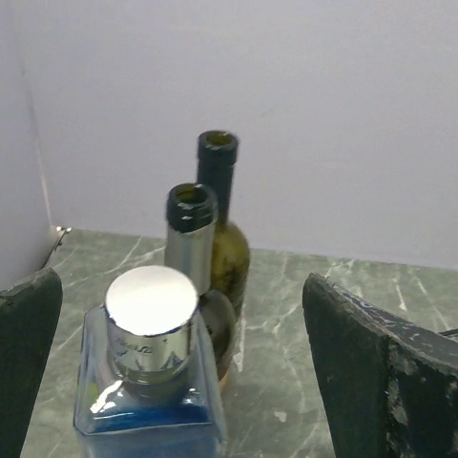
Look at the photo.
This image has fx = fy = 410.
What would you say the width of the round silver cap at (152,296) is in cm? 2.8
Could you estimate how far the round silver cap at (152,296) is from the camera in cm? 14.6
Next: overall length of the round silver cap at (152,296). Answer in cm. 4.2
What's the depth of the brown wine bottle at (217,140) in this frame in cm? 29.2
